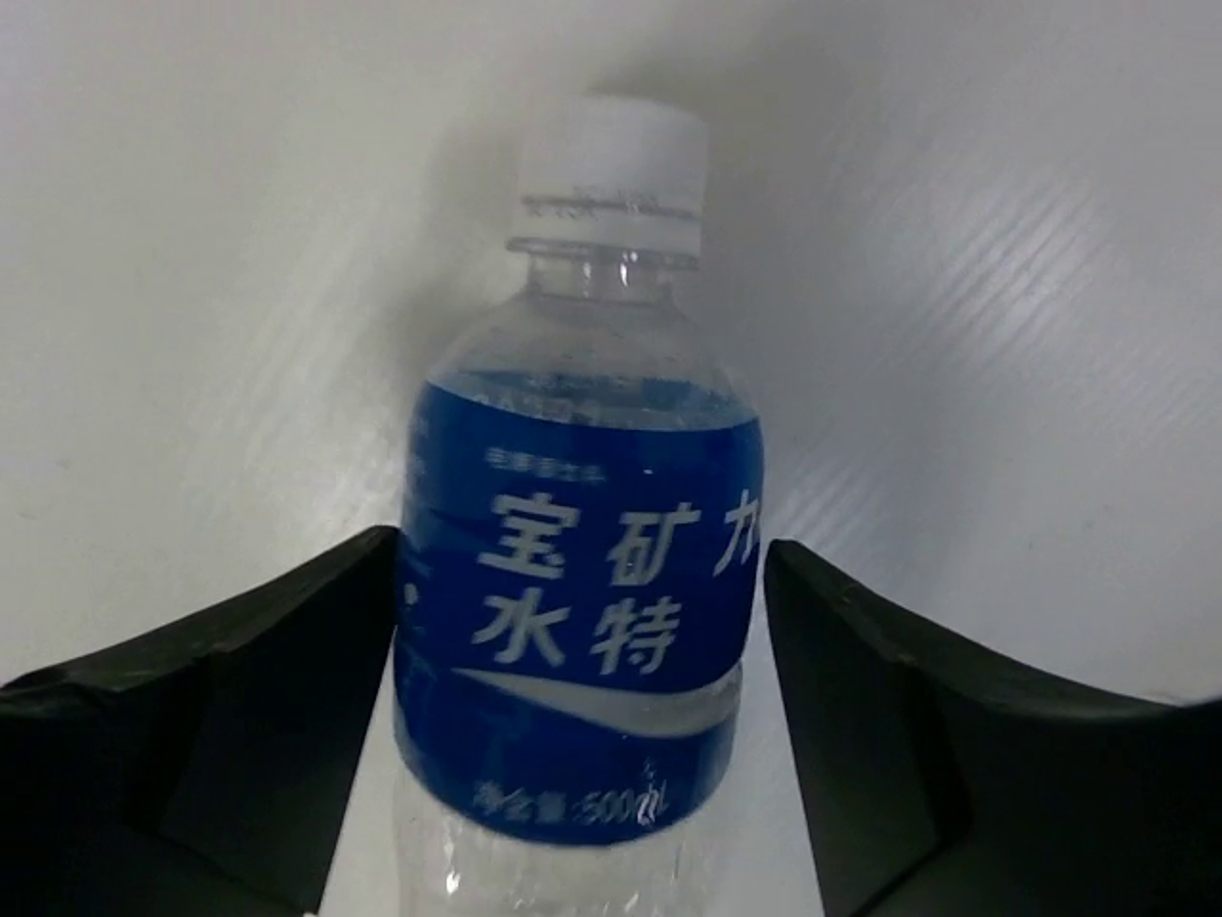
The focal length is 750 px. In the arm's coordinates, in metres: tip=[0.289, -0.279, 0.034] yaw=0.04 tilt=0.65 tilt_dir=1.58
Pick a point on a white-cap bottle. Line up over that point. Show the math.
White-cap bottle: at (579, 554)
Going straight down, the gripper lands at: (580, 549)
Error right in the image: about 0.002 m
Error up in the image: about 0.013 m
Image right, in the arm's axes = (cos(yaw), sin(yaw)) = (cos(0.04), sin(0.04)) = (0.999, 0.040)
Image up, in the arm's axes = (-sin(yaw), cos(yaw)) = (-0.040, 0.999)
Move = error right * image right + error up * image up = 0.002 * (0.999, 0.040) + 0.013 * (-0.040, 0.999) = (0.001, 0.013) m
Target = tip + move = (0.289, -0.279) + (0.001, 0.013) = (0.290, -0.266) m
Distance to move = sqrt(0.001^2 + 0.013^2) = 0.013 m
Already lined up (within 0.02 m)? 0.013 < 0.02, so yes
